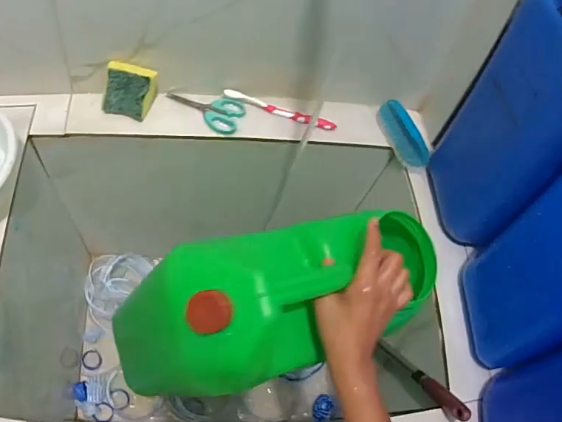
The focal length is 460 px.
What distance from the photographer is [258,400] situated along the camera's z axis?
2.858 feet

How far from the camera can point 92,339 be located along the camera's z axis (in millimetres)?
851

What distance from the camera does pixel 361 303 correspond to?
44.4cm

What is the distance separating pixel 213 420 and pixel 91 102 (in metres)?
0.62

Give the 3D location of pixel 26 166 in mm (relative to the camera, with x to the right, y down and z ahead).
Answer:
(-367, -65, 587)

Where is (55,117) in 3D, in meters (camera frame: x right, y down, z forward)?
(-0.337, -0.143, 0.618)

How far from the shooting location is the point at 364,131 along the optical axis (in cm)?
74.7

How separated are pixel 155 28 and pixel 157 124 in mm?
146

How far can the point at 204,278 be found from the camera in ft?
1.36

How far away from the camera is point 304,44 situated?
26.63 inches

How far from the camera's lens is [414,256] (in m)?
0.58

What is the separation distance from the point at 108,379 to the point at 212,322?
54.3 cm

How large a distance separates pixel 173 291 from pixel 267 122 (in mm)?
346

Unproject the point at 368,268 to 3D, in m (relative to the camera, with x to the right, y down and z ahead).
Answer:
(0.090, 0.057, 0.452)

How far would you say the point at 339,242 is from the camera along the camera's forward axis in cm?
53.8

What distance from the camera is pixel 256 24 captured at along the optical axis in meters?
0.62
